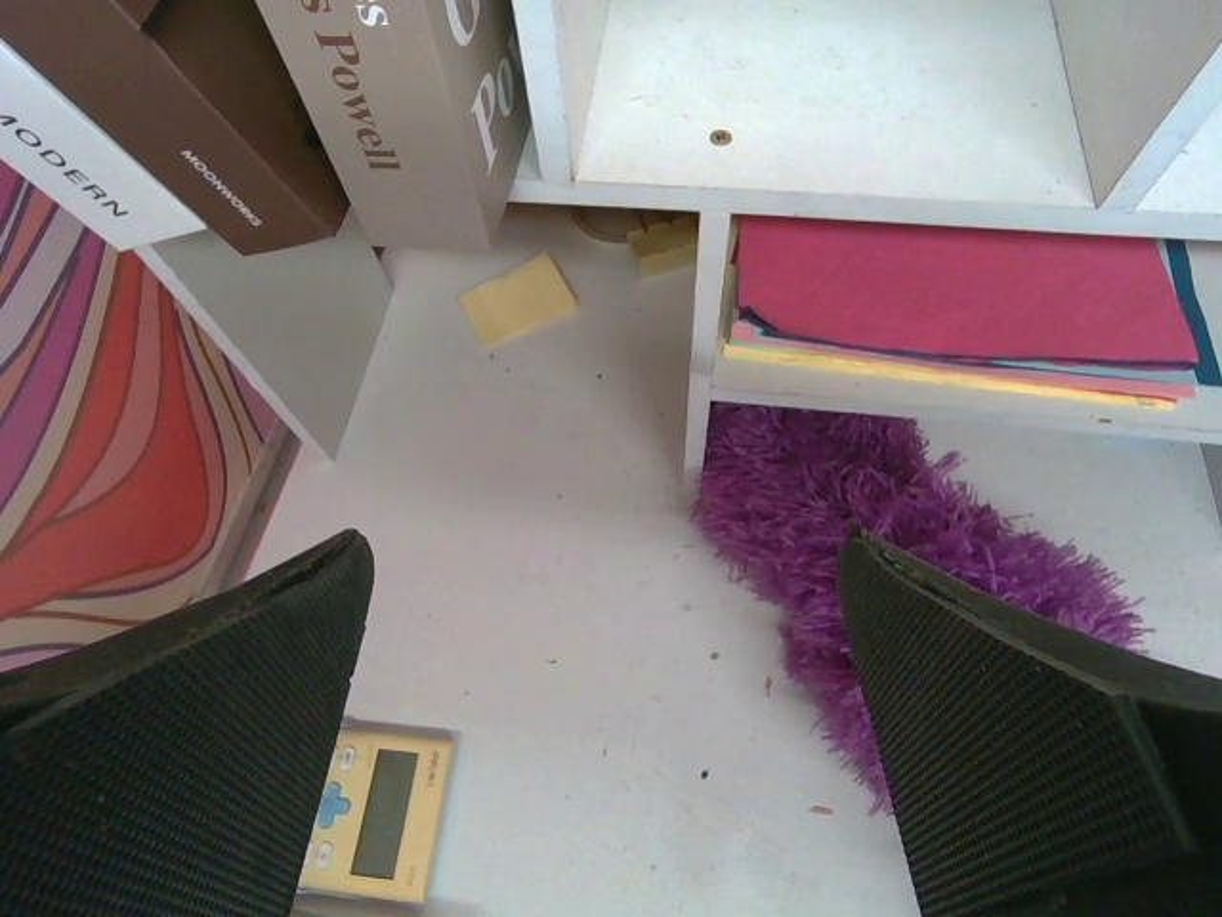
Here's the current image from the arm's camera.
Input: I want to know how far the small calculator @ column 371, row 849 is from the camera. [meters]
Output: 0.376 meters.
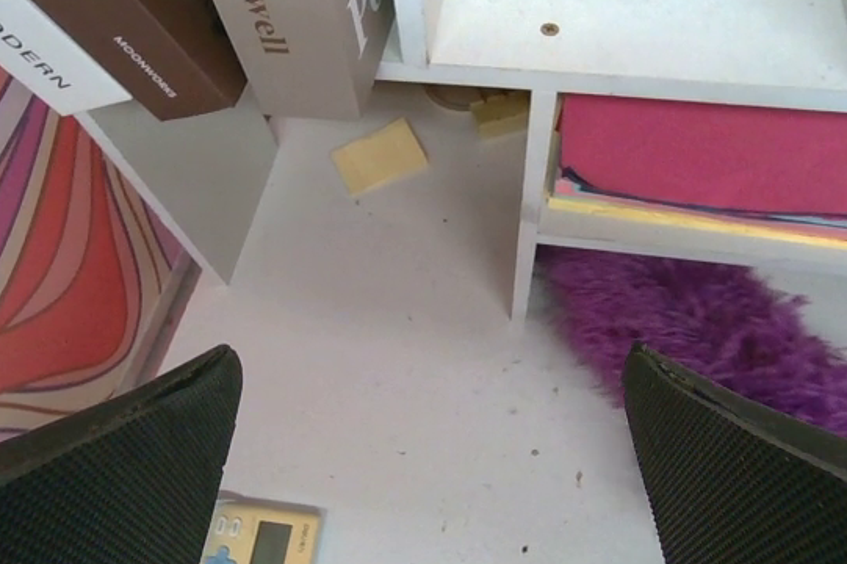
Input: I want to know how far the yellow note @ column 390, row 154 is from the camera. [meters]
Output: 0.550 meters.
